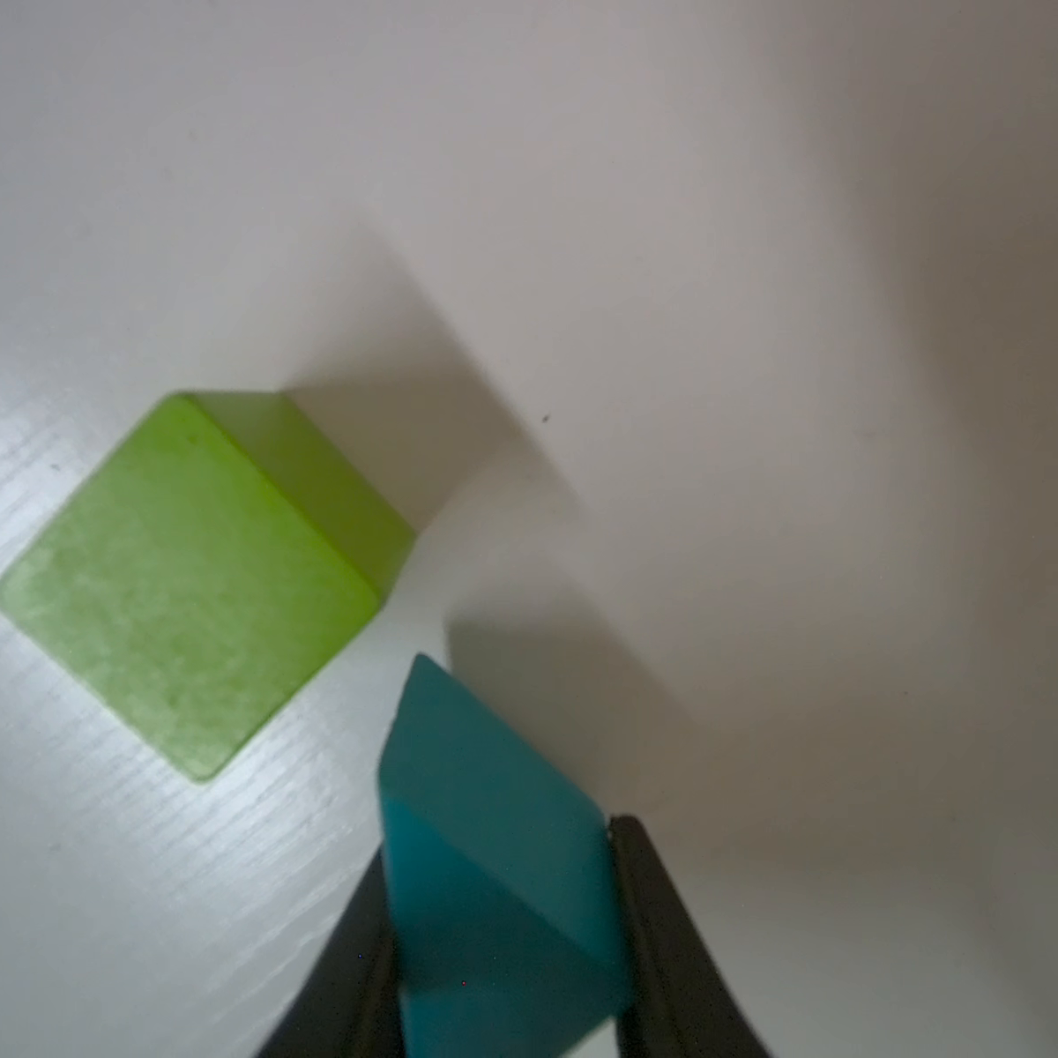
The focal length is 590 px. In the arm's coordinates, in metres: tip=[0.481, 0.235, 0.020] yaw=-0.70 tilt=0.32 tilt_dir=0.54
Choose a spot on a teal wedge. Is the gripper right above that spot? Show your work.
Teal wedge: pixel (492, 825)
Spot straight below the gripper: (504, 860)
Offset right in the picture ≈ -0.003 m
Offset up in the picture ≈ 0.019 m
Picture right, in the arm's axes = (cos(yaw), sin(yaw)) = (cos(-0.70), sin(-0.70)) = (0.765, -0.644)
Picture up, in the arm's axes = (-sin(yaw), cos(yaw)) = (0.644, 0.765)
Move = offset right · picture right + offset up · picture up = -0.003 · (0.765, -0.644) + 0.019 · (0.644, 0.765) = (0.010, 0.016) m
Target = tip + move = (0.481, 0.235) + (0.010, 0.016) = (0.491, 0.251) m
Distance to move = √(0.010² + 0.016²) = 0.019 m
Lined up (within 0.02 m)? 0.019 < 0.02, so yes
